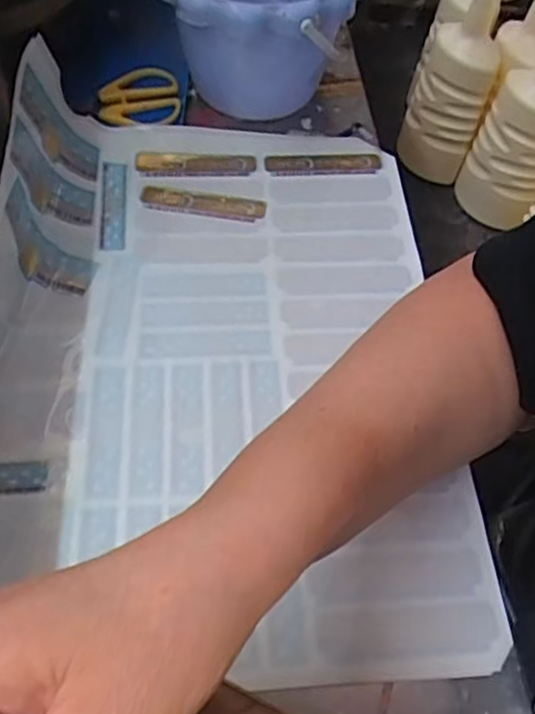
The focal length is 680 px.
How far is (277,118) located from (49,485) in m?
0.358

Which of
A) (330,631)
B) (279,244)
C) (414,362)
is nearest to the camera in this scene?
(414,362)

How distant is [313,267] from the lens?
481mm

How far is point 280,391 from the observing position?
42.4 centimetres

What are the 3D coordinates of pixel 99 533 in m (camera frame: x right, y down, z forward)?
(-0.090, 0.095, 0.371)

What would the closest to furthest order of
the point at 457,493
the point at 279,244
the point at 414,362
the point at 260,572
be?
the point at 260,572, the point at 414,362, the point at 457,493, the point at 279,244

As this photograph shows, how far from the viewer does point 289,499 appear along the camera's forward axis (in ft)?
0.758

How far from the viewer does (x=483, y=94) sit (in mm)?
812

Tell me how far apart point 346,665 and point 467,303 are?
19.0 centimetres

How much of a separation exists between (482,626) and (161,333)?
25.3 centimetres

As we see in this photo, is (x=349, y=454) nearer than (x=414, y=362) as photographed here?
Yes

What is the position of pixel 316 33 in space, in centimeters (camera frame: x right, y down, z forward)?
(3.3, -21.9, 45.5)

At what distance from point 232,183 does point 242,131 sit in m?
0.050

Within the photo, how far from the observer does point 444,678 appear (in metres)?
0.346

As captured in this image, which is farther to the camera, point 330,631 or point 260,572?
point 330,631

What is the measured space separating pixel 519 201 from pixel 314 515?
70.3cm

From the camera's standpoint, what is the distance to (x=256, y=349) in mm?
437

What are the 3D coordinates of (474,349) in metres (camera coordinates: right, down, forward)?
(0.093, -0.003, 0.307)

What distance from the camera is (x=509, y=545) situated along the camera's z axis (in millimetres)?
421

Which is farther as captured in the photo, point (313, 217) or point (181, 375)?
point (313, 217)

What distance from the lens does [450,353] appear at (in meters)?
0.304

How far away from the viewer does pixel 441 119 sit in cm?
84.9

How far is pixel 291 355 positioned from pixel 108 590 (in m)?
0.254
